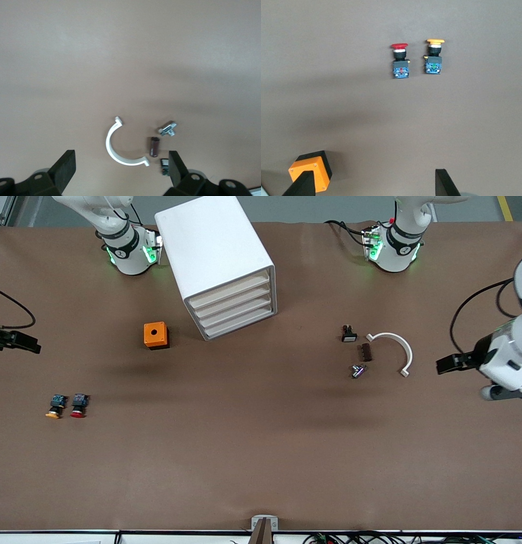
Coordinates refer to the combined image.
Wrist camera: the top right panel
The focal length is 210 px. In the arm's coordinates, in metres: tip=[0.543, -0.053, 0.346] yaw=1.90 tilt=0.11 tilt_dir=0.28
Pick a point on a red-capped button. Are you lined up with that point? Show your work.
Red-capped button: pixel (400, 60)
Where the gripper would land: (383, 91)
Gap right in the picture ~ 0.041 m
Gap up in the picture ~ 0.076 m
Picture right, in the arm's axes = (cos(yaw), sin(yaw)) = (cos(1.90), sin(1.90)) = (-0.323, 0.946)
Picture up, in the arm's axes = (-sin(yaw), cos(yaw)) = (-0.946, -0.323)
Move = gap right * picture right + gap up * picture up = 0.041 * (-0.323, 0.946) + 0.076 * (-0.946, -0.323) = (-0.085, 0.014) m
Goal = tip + move = (0.543, -0.053) + (-0.085, 0.014) = (0.458, -0.039) m
Distance to move = sqrt((-0.085)**2 + 0.014**2) = 0.086 m
Lined up (within 0.02 m)? 0.086 >= 0.02, so no
